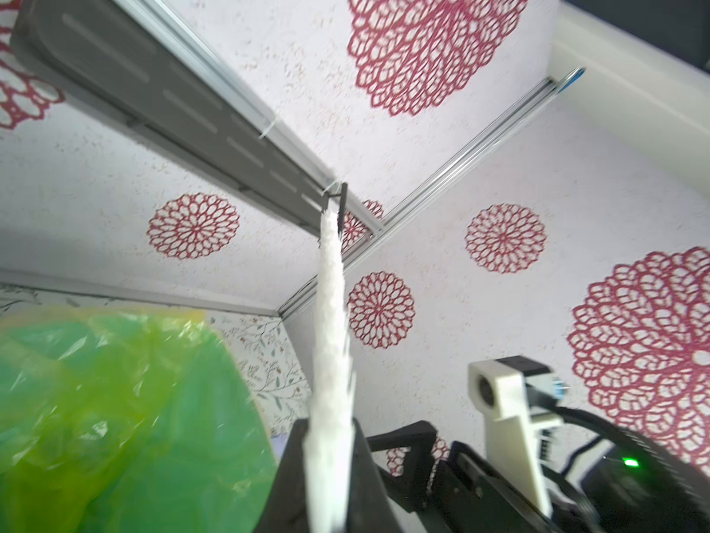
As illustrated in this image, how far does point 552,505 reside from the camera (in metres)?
0.226

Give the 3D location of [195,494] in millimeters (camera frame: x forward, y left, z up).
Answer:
(262, 147, -197)

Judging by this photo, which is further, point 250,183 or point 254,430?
point 250,183

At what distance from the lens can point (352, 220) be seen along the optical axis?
0.797 meters

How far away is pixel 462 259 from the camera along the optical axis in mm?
765

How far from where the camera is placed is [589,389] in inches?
24.64

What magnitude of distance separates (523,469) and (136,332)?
1.000 ft

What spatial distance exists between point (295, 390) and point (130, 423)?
1.655ft

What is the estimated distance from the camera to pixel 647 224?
0.628 meters

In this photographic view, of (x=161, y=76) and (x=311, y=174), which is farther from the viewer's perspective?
(x=311, y=174)

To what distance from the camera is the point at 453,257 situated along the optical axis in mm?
775

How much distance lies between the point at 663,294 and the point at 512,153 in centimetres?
38.0

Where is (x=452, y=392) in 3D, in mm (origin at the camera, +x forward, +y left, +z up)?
(730, -225, -278)

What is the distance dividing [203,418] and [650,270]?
30.81 inches

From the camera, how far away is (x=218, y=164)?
35.9 cm

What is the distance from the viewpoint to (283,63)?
411 millimetres

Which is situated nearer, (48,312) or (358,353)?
(48,312)
